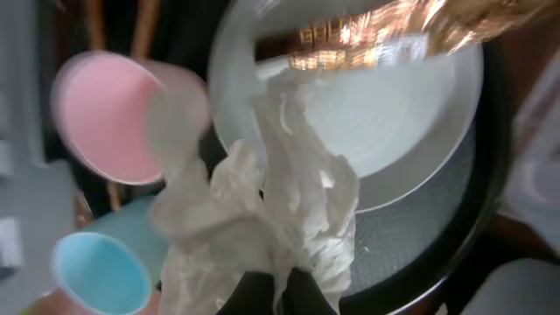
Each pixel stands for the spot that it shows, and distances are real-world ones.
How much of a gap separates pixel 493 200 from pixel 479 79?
0.310ft

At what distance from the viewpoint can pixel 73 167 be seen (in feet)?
0.871

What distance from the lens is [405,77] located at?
210 millimetres

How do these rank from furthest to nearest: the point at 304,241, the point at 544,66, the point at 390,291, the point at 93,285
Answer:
the point at 390,291, the point at 93,285, the point at 544,66, the point at 304,241

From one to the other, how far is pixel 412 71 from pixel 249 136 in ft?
0.441

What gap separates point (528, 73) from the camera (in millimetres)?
197

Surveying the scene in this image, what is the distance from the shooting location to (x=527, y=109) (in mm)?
204

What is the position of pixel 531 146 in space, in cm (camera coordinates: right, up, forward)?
(18.4, 0.8, 20.4)

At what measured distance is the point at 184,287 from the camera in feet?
0.347

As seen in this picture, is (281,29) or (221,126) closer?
(281,29)

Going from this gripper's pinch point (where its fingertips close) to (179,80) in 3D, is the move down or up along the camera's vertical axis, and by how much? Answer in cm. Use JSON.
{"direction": "up", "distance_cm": 8.4}

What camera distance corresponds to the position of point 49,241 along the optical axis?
0.280m

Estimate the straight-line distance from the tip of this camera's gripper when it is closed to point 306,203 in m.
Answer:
0.022

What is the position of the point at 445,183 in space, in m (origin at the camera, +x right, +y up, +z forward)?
(0.137, -0.021, 0.230)

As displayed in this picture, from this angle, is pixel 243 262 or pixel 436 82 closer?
pixel 243 262

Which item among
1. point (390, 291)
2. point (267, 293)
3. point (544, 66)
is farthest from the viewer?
point (390, 291)

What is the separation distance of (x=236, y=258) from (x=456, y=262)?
0.223 m

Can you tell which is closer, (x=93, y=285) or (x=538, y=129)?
(x=538, y=129)

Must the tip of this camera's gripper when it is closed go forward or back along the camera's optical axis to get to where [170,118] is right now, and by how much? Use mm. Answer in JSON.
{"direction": "forward", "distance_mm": 70}

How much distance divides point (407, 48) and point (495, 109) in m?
0.079

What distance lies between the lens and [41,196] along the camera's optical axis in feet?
0.838

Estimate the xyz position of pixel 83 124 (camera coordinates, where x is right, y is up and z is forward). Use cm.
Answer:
(-12.2, 2.0, 17.8)

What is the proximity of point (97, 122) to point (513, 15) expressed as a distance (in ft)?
0.852

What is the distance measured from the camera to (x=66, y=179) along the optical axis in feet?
0.897

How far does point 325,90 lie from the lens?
0.729 feet

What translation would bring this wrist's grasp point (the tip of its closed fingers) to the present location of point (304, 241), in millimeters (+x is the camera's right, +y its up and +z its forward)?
(9, 6, 2)

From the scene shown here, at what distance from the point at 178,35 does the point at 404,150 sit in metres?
0.202
